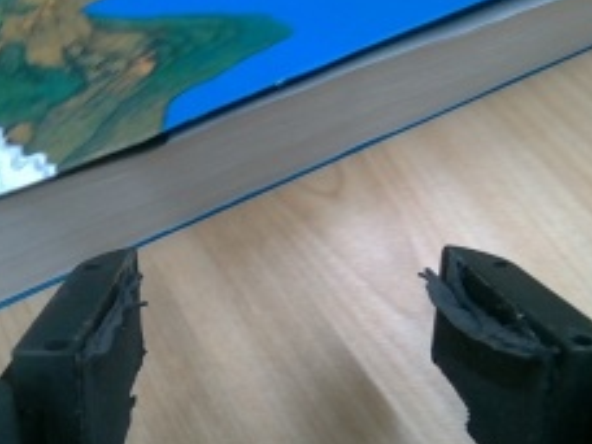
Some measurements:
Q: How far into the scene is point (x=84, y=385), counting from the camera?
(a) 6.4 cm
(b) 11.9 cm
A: a
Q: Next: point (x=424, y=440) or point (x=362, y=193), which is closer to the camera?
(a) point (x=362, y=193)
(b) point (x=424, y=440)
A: b
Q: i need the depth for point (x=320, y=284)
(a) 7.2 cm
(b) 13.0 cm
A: b
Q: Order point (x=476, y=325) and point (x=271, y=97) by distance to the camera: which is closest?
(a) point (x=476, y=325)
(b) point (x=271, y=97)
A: a
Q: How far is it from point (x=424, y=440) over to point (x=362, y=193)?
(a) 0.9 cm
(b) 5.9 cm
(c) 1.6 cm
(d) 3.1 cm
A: b
